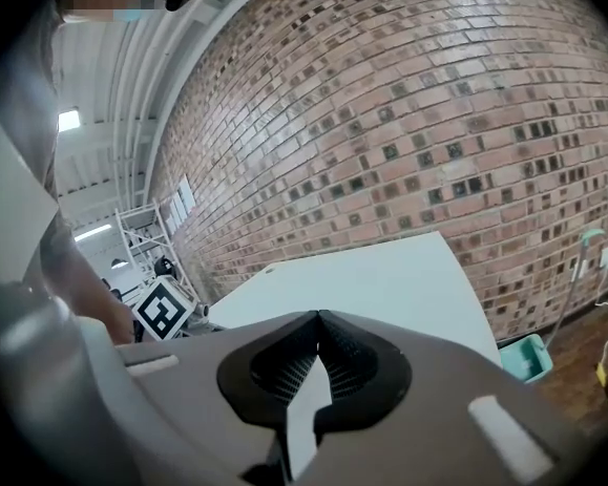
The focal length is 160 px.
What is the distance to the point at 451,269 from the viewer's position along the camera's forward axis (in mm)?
245

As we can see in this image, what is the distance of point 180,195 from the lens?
132.3cm

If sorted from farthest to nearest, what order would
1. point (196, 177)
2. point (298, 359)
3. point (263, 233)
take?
point (196, 177) > point (263, 233) > point (298, 359)

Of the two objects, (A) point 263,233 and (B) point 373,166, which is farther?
(A) point 263,233

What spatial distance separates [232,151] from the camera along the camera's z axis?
2.468 ft

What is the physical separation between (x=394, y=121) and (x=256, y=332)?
59.5cm

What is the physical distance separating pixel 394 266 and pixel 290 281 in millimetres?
345

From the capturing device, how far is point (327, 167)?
1.770 feet

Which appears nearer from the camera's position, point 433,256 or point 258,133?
point 433,256

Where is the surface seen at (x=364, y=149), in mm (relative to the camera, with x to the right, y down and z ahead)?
(197, -308, 448)

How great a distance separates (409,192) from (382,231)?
16.2cm

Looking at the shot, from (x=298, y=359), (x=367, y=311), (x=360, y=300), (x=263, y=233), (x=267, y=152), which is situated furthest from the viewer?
(x=263, y=233)

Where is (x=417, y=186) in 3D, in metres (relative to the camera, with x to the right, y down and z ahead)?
(0.356, -0.177, 0.408)

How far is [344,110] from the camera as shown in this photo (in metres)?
0.42

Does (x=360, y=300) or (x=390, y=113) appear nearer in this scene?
(x=360, y=300)

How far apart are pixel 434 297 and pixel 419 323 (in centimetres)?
6.3

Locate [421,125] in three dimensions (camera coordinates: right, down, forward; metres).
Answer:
(0.348, -0.353, 0.328)

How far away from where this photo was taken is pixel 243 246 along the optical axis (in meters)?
0.99

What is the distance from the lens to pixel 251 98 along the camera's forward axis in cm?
57.4

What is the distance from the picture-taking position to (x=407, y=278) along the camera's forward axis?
295mm

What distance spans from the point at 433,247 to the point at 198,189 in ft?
4.68

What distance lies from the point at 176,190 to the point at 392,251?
187.9cm

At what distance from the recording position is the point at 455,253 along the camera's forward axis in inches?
16.04
